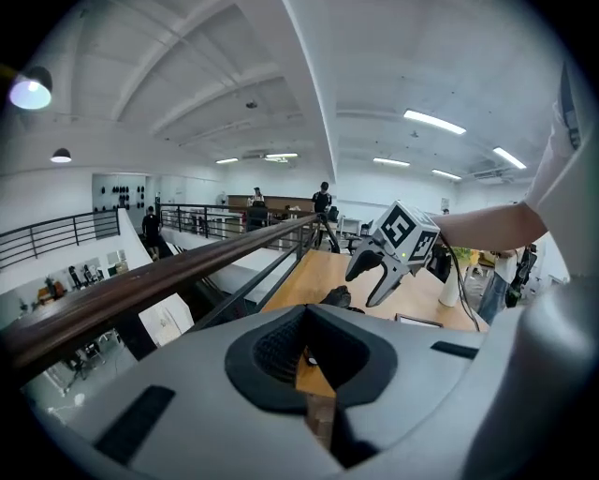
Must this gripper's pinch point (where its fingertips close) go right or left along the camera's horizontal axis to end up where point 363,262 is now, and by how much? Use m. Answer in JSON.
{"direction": "right", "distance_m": 0.140}

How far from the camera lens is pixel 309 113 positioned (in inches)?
52.33

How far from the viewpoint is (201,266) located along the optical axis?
1.042ft

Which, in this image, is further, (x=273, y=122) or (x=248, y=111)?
(x=273, y=122)

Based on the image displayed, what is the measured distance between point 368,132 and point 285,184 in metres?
4.322

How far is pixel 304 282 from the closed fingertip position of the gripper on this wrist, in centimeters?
63.1

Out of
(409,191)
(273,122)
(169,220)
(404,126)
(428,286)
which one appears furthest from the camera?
(409,191)

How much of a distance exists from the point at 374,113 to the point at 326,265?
4.097 meters

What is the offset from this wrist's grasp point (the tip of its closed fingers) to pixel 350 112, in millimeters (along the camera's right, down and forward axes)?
(1275, -3267, 2702)

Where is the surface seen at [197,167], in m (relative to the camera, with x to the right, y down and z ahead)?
(-5.162, -3.521, 5.681)

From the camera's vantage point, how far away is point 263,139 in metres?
4.694

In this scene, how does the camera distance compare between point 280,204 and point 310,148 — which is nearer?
point 310,148

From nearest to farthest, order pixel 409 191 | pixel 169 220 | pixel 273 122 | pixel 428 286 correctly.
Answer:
pixel 428 286 → pixel 273 122 → pixel 169 220 → pixel 409 191

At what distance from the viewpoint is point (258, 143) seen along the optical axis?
5.107 m

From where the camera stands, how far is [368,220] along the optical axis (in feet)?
20.901

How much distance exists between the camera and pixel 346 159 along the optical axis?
589.0 cm

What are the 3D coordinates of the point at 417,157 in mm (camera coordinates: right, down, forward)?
(4725, -3222, 4255)

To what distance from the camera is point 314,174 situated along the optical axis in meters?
6.389

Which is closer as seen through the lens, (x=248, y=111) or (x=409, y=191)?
(x=248, y=111)

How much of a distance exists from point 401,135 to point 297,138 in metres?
3.595

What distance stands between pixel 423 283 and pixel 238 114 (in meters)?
5.332

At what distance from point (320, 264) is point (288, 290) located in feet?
1.274

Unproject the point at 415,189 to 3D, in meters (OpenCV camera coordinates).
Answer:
(5.452, -2.290, 5.450)

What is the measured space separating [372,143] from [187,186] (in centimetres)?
836.1

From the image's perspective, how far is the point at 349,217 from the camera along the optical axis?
6.525 metres

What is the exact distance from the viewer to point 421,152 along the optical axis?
148.81 inches

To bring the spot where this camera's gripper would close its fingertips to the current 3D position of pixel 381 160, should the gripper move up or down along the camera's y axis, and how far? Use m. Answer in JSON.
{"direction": "up", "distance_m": 2.847}
